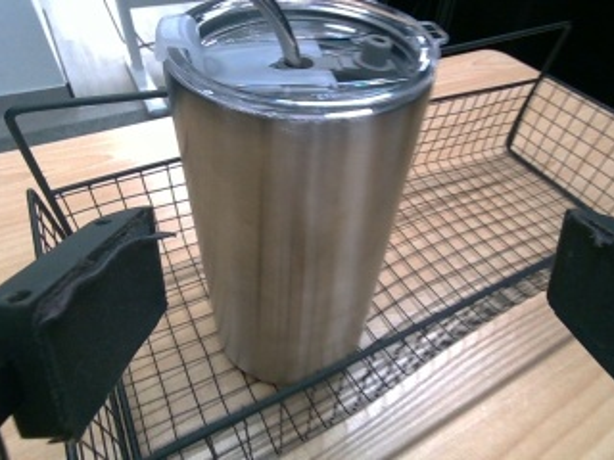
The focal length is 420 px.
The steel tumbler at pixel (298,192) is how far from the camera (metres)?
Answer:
0.123 metres.
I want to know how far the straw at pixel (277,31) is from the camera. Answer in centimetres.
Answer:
The straw at pixel (277,31) sits about 13.0 centimetres away.
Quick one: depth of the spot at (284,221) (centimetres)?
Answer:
It's roughly 13.1 centimetres from the lens.
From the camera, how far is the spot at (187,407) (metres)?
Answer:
The spot at (187,407) sits about 0.213 metres away.
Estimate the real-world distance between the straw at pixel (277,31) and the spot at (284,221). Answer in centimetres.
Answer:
The distance is about 5.9 centimetres.
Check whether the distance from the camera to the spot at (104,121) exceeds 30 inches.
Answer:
Yep.
